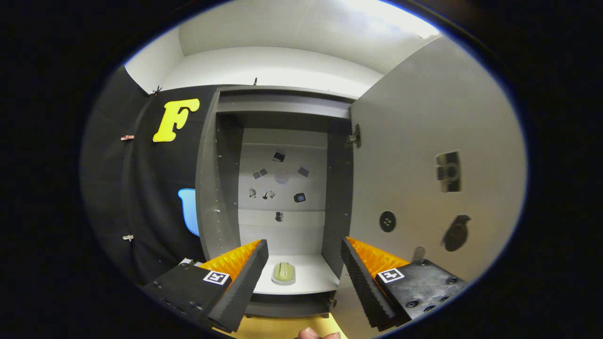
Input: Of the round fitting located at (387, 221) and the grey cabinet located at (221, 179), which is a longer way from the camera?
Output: the grey cabinet
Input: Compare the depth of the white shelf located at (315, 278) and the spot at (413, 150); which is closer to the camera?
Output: the spot at (413, 150)
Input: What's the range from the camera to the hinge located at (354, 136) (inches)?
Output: 14 inches
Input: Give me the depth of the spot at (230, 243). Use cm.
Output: 42 centimeters
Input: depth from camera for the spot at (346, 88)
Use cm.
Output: 101 centimeters
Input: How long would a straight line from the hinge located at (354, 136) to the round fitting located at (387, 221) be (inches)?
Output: 9 inches
